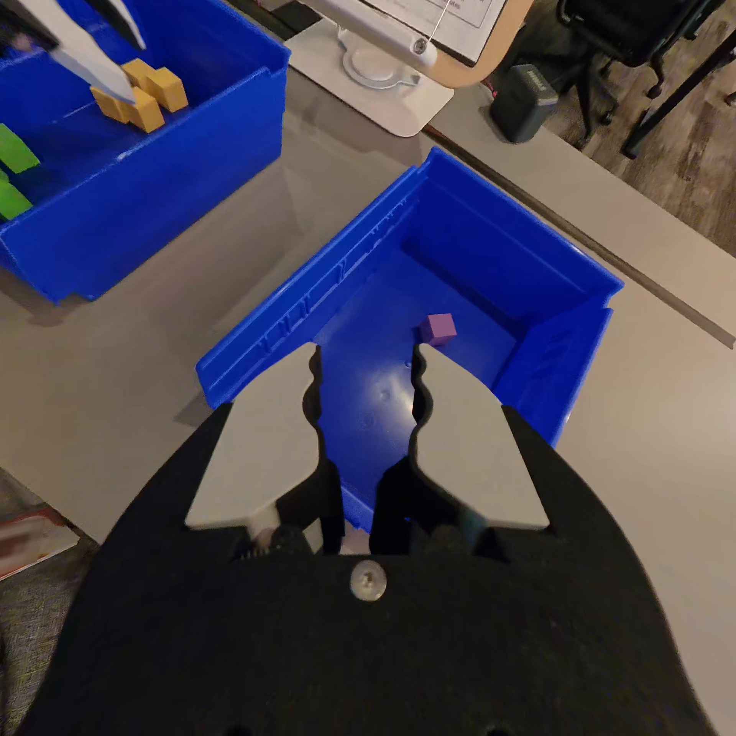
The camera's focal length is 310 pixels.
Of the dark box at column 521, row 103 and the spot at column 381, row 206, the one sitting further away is the dark box at column 521, row 103.
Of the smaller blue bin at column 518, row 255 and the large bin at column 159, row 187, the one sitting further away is the smaller blue bin.
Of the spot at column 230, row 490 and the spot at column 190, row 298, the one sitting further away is the spot at column 190, row 298.
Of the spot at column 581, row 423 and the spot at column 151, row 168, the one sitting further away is the spot at column 581, row 423.
